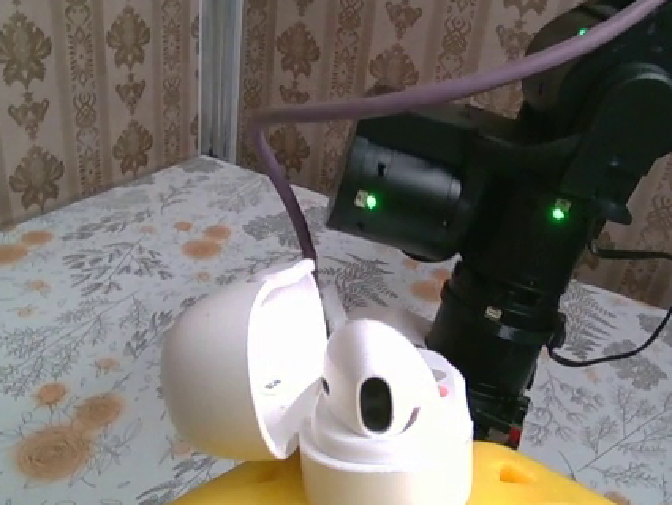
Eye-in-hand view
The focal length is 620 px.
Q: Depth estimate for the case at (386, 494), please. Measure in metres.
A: 0.065 m
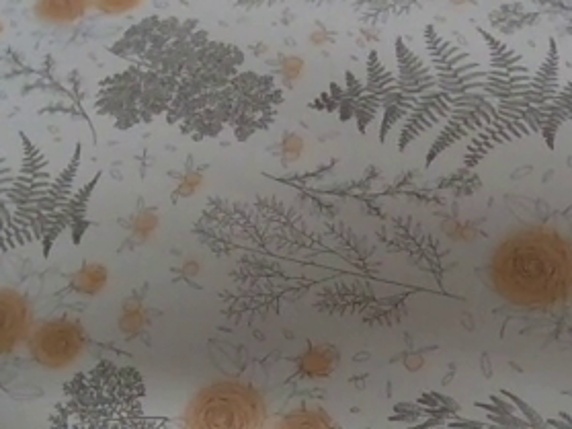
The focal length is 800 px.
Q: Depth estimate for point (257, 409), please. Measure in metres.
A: 0.391 m
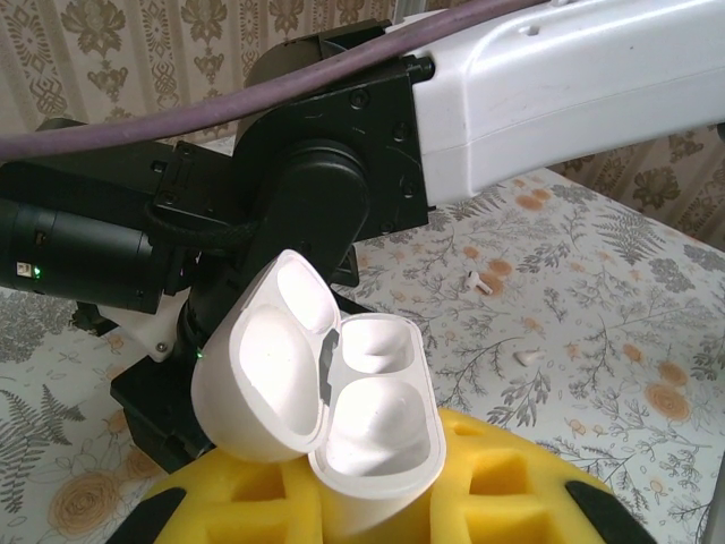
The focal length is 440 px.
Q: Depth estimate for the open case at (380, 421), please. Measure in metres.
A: 0.073 m
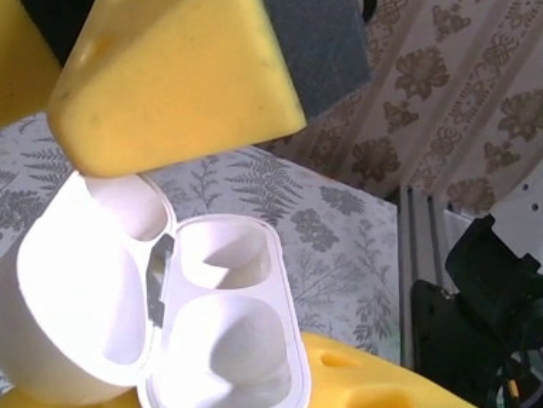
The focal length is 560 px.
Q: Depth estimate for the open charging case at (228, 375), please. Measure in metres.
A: 0.072 m
